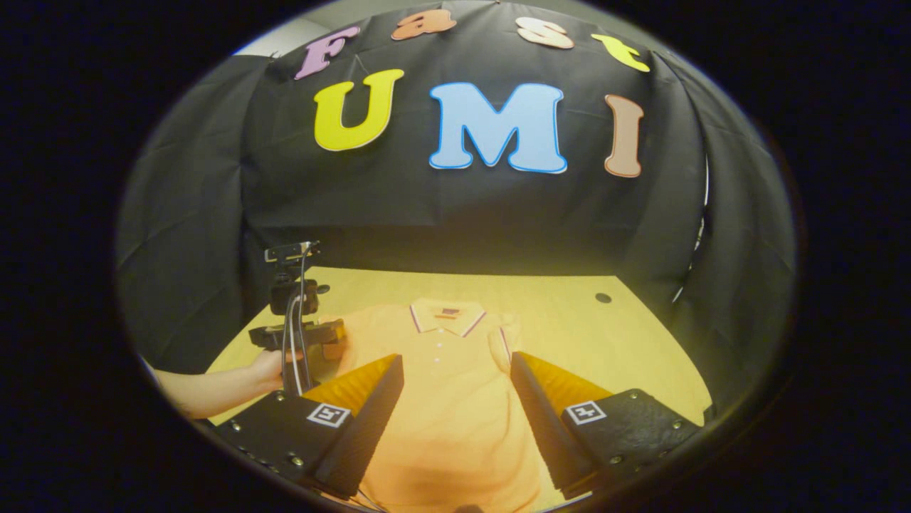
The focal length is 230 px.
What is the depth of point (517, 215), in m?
0.584
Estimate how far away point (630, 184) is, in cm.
49.4
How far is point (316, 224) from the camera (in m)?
0.615
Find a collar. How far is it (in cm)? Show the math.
Position in the image: (447, 318)
Opposite edges: (411, 315), (479, 320)
Size in the image = sqrt((479 - 411)^2 + (320 - 315)^2) = 68 px
True size: about 15.2 cm
Distance from the camera = focal length * true size / size in the image = 230 * 15.2 / 68 = 51.4 cm
